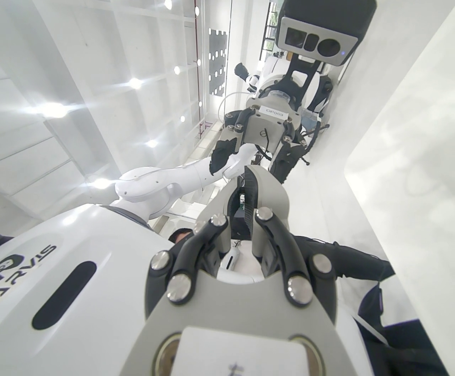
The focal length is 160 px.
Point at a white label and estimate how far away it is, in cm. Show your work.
Location: (206, 351)
Opposite edges: (177, 351), (305, 351)
Size in pixels = 305 − 177 = 128 px
True size ≈ 3.8 cm
Depth = focal length × true size / size in pixels = 160 × 3.8 / 128 = 4.8 cm
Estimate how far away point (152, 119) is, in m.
4.56
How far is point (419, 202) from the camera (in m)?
0.26
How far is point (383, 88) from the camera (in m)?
1.40
